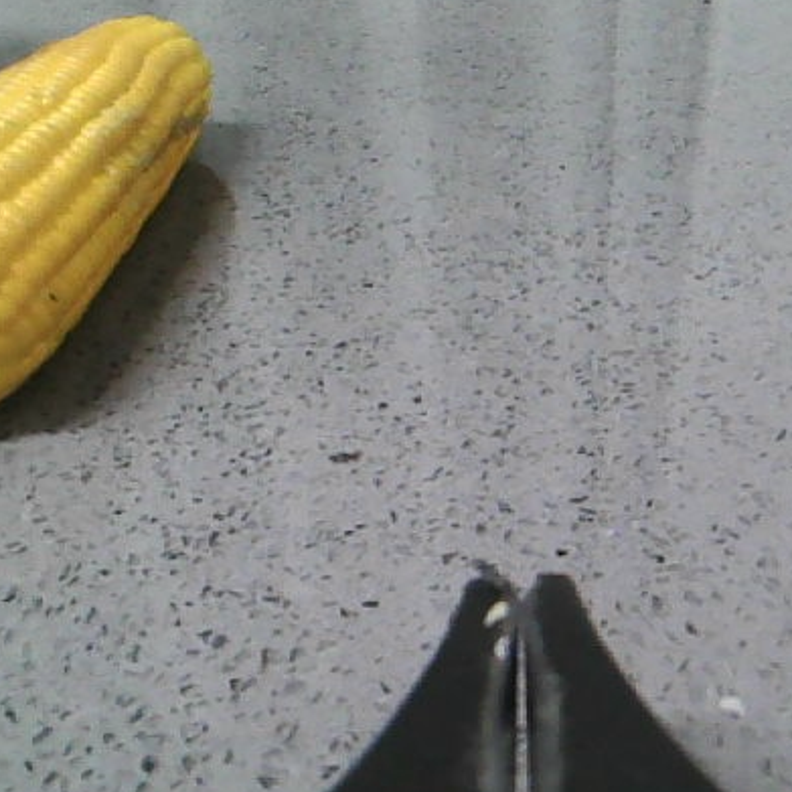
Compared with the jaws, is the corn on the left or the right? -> Left
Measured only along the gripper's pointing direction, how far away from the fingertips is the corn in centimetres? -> Roughly 10.1 cm
